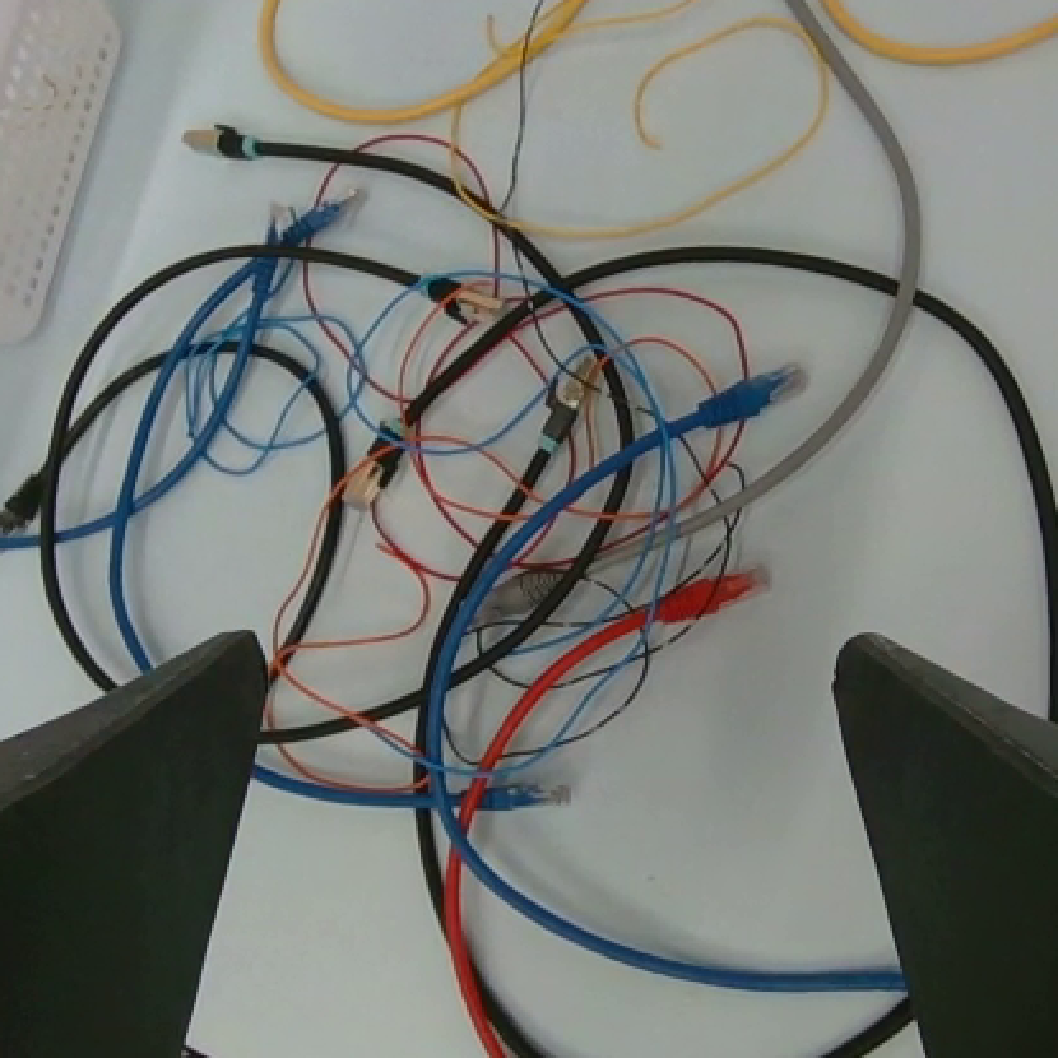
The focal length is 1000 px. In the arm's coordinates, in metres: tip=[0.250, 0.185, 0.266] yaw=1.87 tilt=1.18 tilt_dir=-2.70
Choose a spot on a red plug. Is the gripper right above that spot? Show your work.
Red plug: pixel (699, 597)
Spot straight below the gripper: (770, 744)
Gap right in the image ≈ -0.022 m
Gap up in the image ≈ 0.055 m
Image right, in the arm's axes = (cos(yaw), sin(yaw)) = (cos(1.87), sin(1.87)) = (-0.295, 0.956)
Image up, in the arm's axes = (-sin(yaw), cos(yaw)) = (-0.956, -0.295)
Move = gap right * image right + gap up * image up = -0.022 * (-0.295, 0.956) + 0.055 * (-0.956, -0.295) = (-0.046, -0.037) m
Target = tip + move = (0.250, 0.185) + (-0.046, -0.037) = (0.204, 0.148) m
Distance to move = sqrt((-0.046)^2 + (-0.037)^2) = 0.059 m
Lined up (within 0.02 m)? 0.059 >= 0.02, so no
